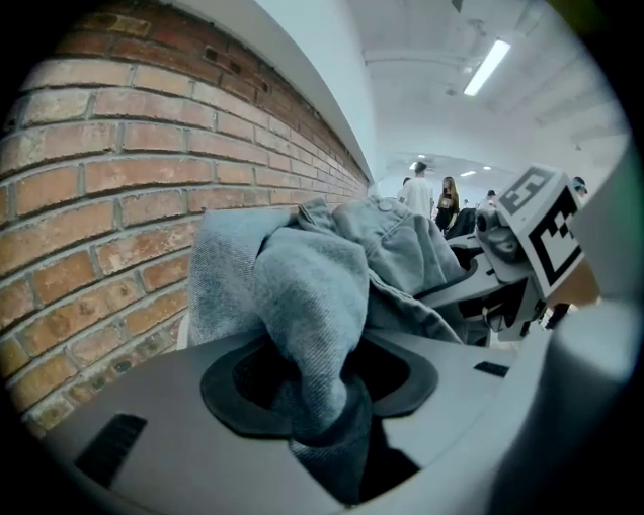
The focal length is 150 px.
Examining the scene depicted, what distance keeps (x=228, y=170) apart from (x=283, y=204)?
22.5 centimetres

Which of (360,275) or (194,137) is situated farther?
(194,137)

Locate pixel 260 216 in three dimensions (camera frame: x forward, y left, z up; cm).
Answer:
(10.5, 4.5, 3.1)

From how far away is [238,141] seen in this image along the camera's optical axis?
0.896 feet

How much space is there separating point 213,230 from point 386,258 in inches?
5.51

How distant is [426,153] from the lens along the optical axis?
2.32 m

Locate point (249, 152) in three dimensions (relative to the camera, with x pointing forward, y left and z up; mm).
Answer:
(313, 181, 265)

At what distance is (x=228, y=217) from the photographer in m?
0.10

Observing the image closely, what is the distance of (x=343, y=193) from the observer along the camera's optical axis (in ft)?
3.89

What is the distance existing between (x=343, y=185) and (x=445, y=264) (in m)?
1.16

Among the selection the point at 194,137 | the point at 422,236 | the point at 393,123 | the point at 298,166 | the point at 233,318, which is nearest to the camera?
the point at 233,318

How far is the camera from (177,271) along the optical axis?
0.21 meters

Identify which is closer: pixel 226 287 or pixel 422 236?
pixel 226 287

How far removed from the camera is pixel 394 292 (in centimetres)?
10.7

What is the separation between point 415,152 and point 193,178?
11.799ft

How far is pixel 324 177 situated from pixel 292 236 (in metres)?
0.80

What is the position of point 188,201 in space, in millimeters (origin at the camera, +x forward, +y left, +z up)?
(213, 243, 101)

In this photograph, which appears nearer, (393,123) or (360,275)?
(360,275)

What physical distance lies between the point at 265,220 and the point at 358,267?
0.07 metres

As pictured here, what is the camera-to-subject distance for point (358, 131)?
0.83m

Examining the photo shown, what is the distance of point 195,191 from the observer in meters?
0.22

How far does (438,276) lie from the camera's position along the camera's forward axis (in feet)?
0.45

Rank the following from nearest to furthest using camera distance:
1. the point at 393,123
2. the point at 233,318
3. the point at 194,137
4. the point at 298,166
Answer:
the point at 233,318
the point at 194,137
the point at 298,166
the point at 393,123
